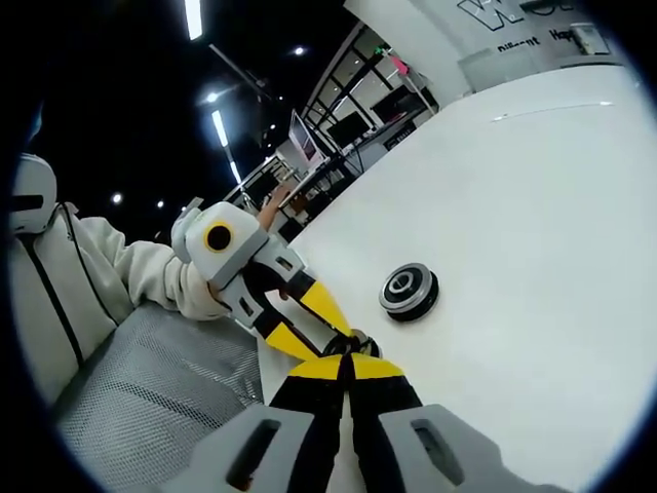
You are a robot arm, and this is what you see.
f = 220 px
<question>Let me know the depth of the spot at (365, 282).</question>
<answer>215 mm</answer>
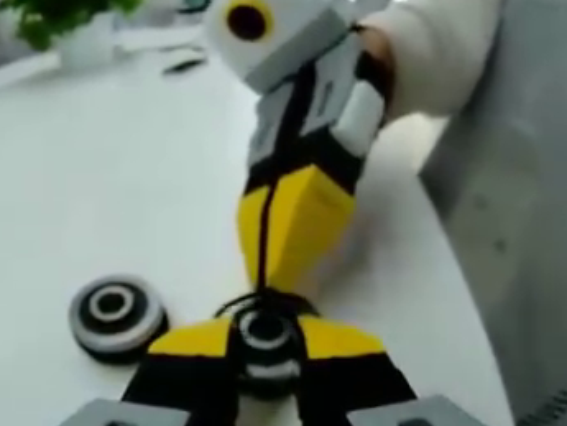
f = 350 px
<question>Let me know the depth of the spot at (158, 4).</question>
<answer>4086 mm</answer>
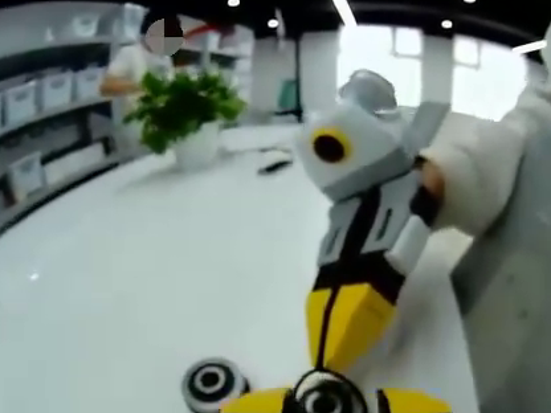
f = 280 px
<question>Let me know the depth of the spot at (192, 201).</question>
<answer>518 mm</answer>
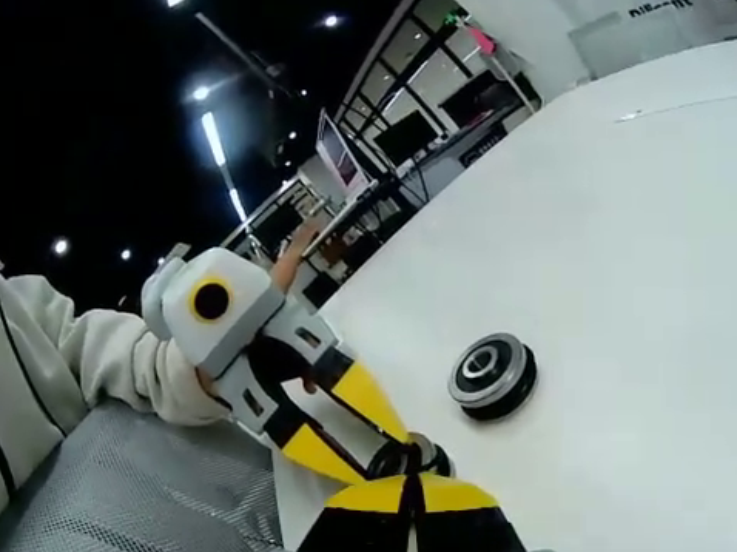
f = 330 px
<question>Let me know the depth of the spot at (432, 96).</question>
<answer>3748 mm</answer>
